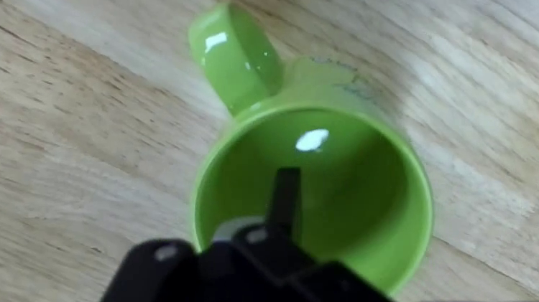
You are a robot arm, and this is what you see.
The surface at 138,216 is 0.0 centimetres above the table.
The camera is 25.8 centimetres above the table.
